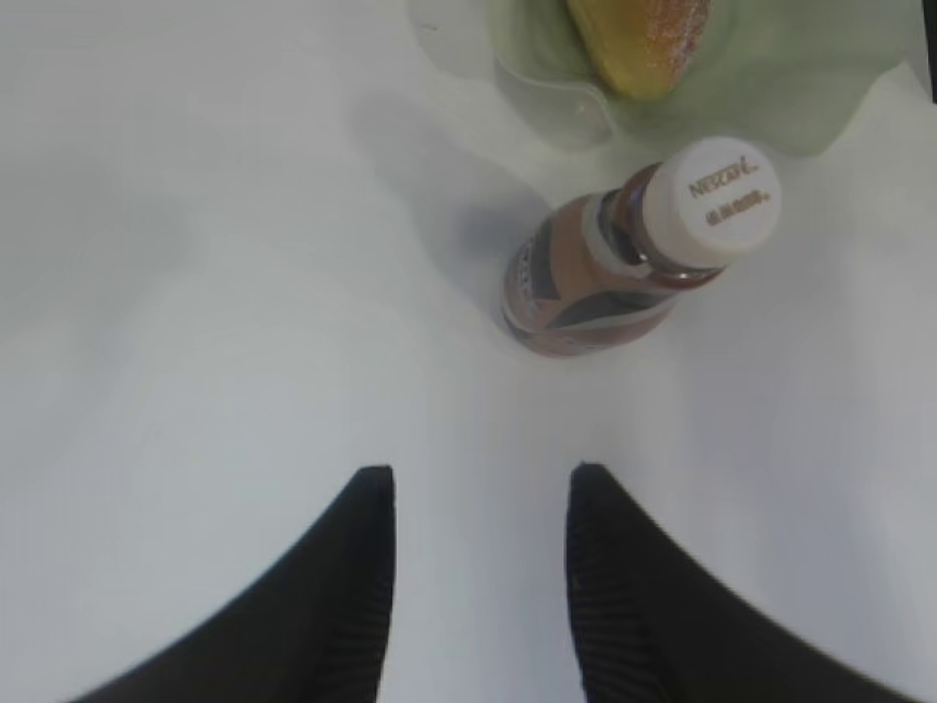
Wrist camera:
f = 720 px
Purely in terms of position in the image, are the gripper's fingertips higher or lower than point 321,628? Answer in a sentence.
In the image, the gripper's fingertips appear higher than point 321,628.
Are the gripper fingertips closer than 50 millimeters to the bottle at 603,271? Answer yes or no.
no
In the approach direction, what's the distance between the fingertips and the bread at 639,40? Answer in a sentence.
The forward offset of the bread at 639,40 from the gripper's fingertips along the gripper's axis is 23.6 centimeters.
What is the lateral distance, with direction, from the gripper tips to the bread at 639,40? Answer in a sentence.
For the fingers to line up with the bread at 639,40, the hand should shift 7.0 centimeters to the right.
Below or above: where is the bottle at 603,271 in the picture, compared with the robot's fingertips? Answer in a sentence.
In the picture, the bottle at 603,271 is above the robot's fingertips.
